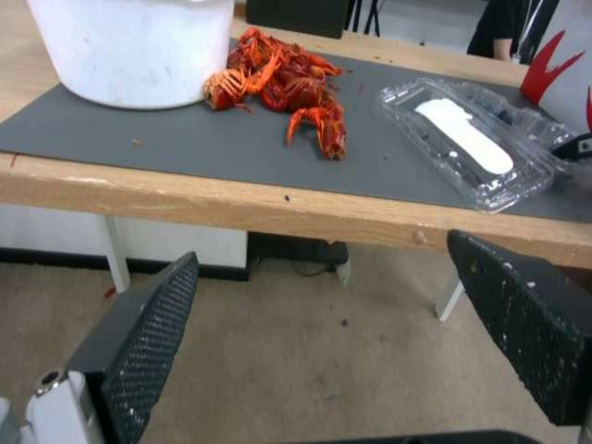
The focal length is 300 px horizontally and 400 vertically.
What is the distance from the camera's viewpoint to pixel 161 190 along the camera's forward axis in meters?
0.238

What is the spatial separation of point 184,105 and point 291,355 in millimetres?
830

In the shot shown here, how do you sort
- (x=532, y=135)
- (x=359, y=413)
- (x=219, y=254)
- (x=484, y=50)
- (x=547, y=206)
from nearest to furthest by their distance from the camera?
(x=547, y=206) < (x=532, y=135) < (x=359, y=413) < (x=219, y=254) < (x=484, y=50)

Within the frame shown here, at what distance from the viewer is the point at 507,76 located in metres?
0.718

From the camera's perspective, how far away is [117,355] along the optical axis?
0.238ft

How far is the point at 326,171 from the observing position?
0.954ft

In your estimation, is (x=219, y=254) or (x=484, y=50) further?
(x=484, y=50)

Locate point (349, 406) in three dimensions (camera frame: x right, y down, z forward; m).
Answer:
(0.176, 0.421, 0.957)

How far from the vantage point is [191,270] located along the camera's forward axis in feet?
0.368

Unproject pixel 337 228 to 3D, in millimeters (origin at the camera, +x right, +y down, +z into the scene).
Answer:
(37, -1, 259)

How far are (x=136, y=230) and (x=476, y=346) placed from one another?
1.339 meters

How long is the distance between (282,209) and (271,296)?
37.75 inches

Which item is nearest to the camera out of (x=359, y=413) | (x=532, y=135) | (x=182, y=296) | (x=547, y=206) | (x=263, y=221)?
(x=182, y=296)

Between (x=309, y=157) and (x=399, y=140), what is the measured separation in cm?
13.1

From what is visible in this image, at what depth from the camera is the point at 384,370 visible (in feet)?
3.455

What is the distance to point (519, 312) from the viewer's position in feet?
0.269

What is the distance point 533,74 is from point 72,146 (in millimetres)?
738

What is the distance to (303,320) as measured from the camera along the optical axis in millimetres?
1130

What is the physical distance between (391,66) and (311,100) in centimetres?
33.2

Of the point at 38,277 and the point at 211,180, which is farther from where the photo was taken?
the point at 38,277

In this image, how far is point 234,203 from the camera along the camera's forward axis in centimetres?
24.5

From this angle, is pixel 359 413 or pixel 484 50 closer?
pixel 359 413

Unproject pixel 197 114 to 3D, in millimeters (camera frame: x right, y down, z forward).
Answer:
(-106, -95, 330)
